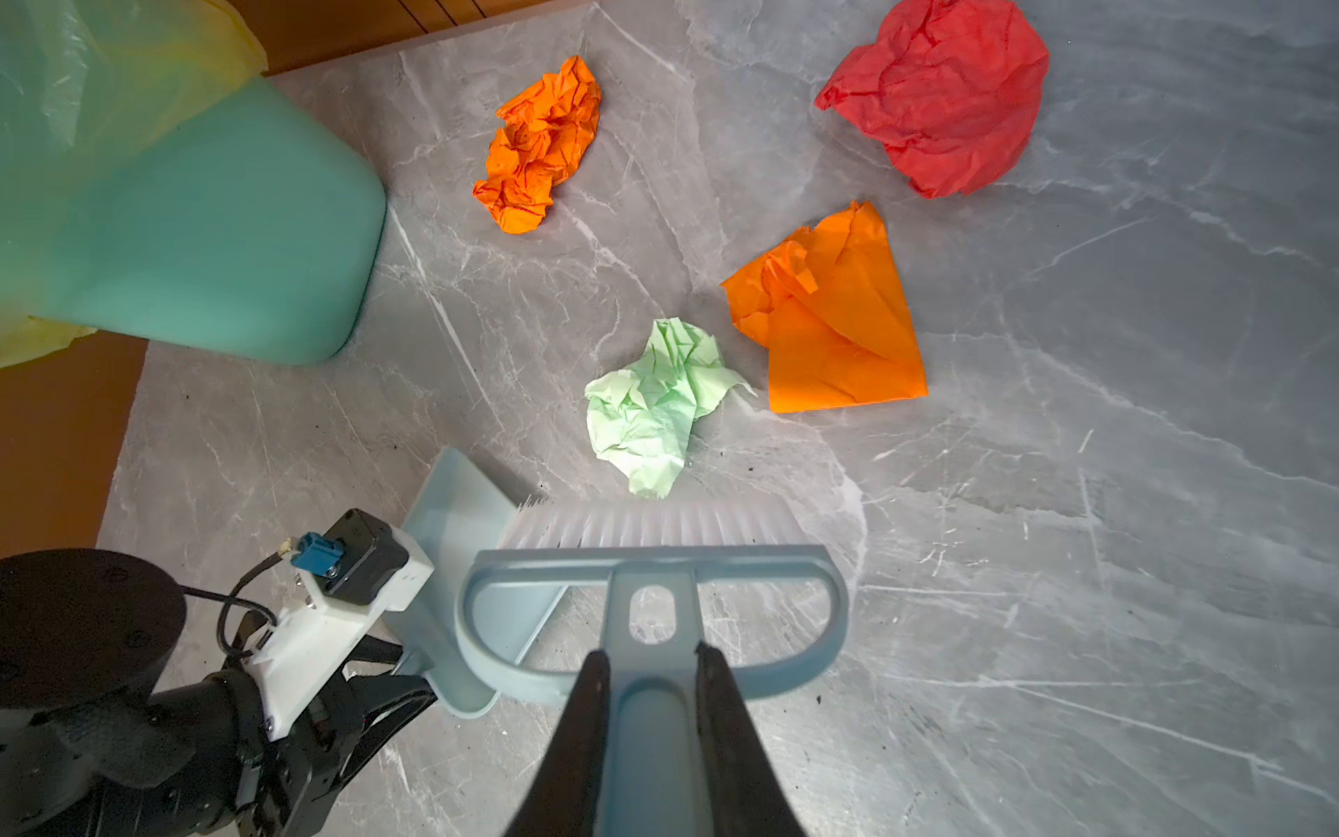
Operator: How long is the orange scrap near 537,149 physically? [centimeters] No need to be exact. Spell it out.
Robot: twelve centimetres
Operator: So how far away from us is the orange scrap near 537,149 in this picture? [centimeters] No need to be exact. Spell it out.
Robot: thirty-four centimetres
